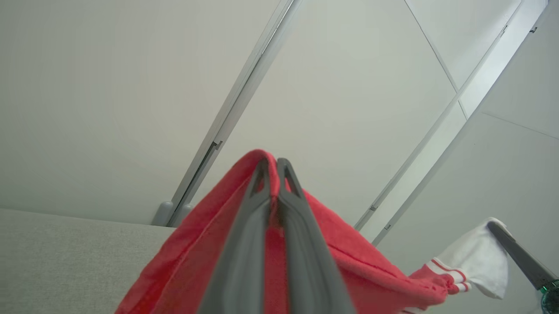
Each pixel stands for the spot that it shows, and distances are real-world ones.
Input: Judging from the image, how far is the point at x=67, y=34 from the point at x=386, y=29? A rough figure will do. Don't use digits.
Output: Ninety-three centimetres.
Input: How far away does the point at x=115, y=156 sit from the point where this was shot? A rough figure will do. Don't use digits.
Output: Fifty-seven centimetres.
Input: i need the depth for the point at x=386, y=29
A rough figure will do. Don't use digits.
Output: Seventy-seven centimetres.
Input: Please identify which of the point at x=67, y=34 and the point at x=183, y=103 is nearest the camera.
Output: The point at x=67, y=34.
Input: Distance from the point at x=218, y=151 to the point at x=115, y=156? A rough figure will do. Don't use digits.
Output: Twenty-eight centimetres.
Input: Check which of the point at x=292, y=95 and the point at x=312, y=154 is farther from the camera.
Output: The point at x=312, y=154.
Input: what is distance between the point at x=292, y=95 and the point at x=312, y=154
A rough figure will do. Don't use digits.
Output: Twenty-eight centimetres.
